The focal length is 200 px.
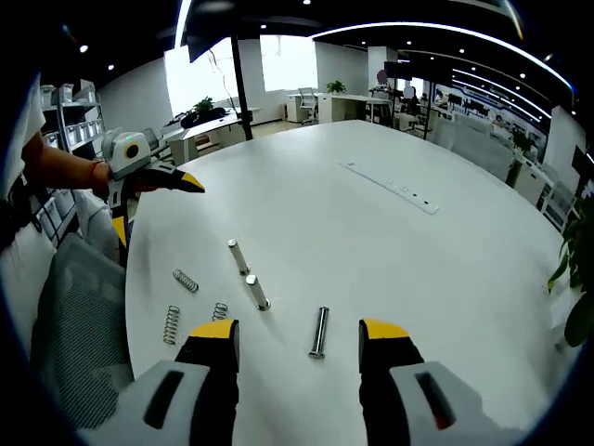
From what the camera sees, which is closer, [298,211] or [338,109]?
[298,211]

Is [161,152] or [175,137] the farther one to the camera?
[161,152]

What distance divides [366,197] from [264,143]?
1.659 ft

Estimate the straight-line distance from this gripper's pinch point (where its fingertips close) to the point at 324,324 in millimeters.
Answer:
81

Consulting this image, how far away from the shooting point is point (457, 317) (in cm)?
17.7

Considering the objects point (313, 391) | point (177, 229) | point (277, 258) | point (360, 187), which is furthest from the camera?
point (360, 187)

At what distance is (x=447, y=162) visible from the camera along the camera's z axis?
1.812 ft

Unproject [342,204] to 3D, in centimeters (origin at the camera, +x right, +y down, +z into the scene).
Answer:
(8.2, -4.9, 36.7)

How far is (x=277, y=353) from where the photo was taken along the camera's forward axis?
0.179m

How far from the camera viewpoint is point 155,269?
26.9 centimetres

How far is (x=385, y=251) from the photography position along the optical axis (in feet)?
0.901

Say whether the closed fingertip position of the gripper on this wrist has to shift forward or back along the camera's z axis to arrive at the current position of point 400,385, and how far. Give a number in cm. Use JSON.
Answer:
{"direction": "back", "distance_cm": 8.0}

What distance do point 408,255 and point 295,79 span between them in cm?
540.1

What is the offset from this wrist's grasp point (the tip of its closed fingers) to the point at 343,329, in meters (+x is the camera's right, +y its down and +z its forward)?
(0.045, 0.048, 0.071)

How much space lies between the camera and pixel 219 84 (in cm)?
310.8

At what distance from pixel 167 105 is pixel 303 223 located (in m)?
4.551

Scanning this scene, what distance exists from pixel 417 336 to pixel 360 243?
161 mm

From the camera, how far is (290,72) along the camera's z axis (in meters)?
3.768

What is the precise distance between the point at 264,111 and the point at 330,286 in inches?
198.97

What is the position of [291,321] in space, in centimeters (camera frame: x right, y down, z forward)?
(-1.0, 10.3, 20.8)

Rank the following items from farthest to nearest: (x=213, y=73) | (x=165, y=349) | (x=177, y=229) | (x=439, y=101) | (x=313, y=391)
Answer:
(x=439, y=101)
(x=213, y=73)
(x=177, y=229)
(x=165, y=349)
(x=313, y=391)

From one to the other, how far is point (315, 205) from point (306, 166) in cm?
18.4

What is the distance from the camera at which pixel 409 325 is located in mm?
186

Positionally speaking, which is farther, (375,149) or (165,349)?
(375,149)

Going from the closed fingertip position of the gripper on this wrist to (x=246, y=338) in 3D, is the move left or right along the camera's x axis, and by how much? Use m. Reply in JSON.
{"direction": "left", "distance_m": 0.065}

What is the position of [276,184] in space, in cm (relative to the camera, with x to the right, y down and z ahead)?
(-5.6, -10.7, 44.2)

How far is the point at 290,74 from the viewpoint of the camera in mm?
3821
